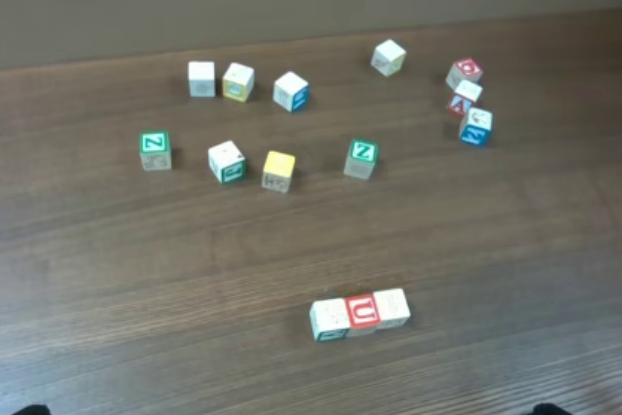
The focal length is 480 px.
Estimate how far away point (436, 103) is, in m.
0.636
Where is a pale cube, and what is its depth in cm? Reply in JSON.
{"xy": [290, 88], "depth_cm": 58.2}
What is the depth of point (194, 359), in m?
0.449
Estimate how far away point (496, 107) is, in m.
0.644
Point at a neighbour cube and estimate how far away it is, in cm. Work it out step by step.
Position in the image: (228, 162)
Edges: (219, 146), (235, 179)
Apparent size = sqrt((235 - 219)**2 + (179 - 146)**2) = 37 px
Actual size ~ 4.0 cm
Depth = focal length * actual size / apparent size = 480 * 4.0 / 37 = 51.9 cm
